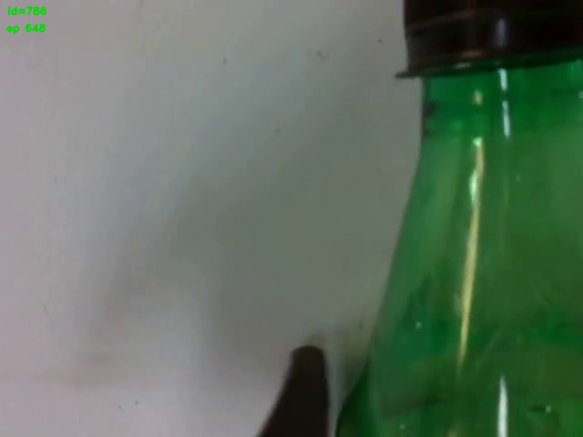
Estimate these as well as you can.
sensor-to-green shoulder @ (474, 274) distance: 0.101 m
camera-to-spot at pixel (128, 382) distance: 0.121 m
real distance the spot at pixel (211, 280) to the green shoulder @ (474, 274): 0.052 m
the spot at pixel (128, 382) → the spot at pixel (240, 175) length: 0.052 m
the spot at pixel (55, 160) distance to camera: 0.109 m
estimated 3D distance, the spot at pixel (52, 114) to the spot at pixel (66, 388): 0.058 m
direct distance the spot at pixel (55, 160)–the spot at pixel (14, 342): 0.040 m
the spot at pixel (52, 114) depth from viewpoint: 0.107 m
